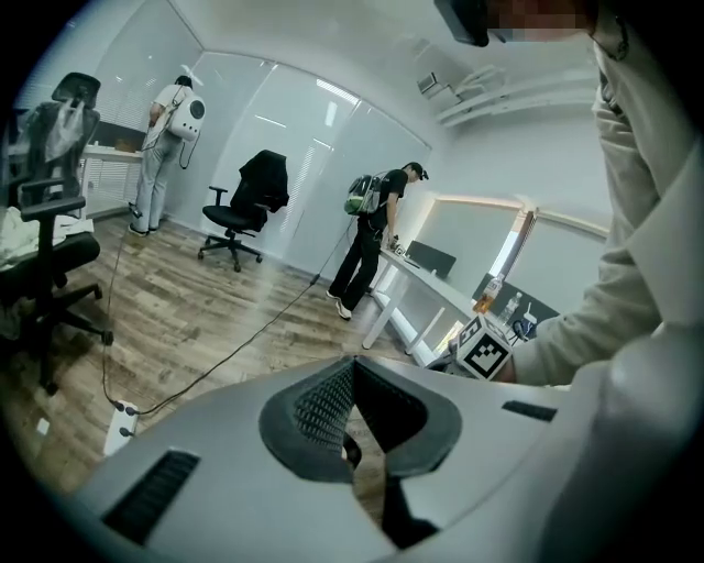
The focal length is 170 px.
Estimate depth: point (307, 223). 193.5 centimetres
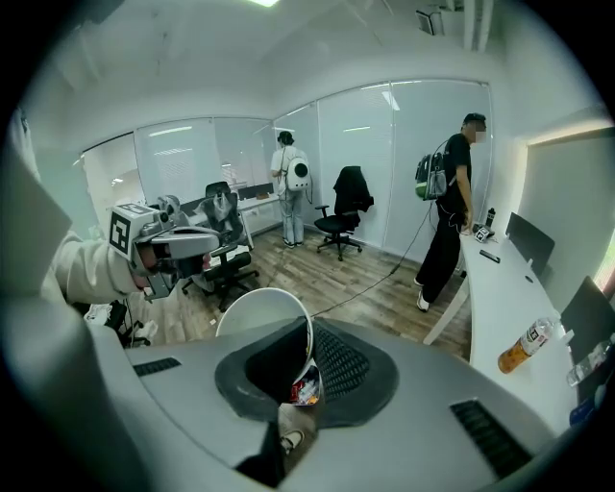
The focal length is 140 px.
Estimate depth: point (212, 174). 203.2 centimetres
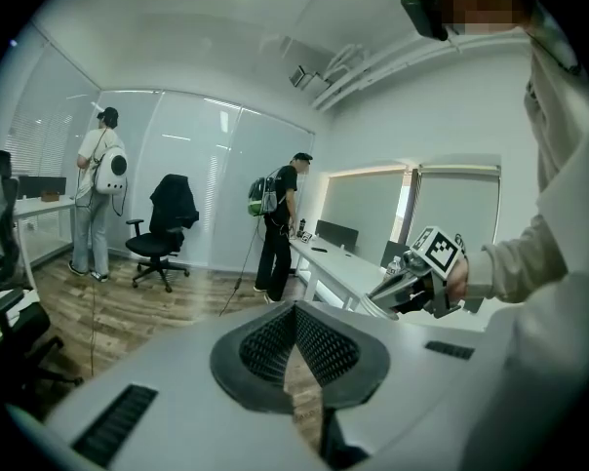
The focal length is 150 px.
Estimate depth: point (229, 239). 192.4 centimetres
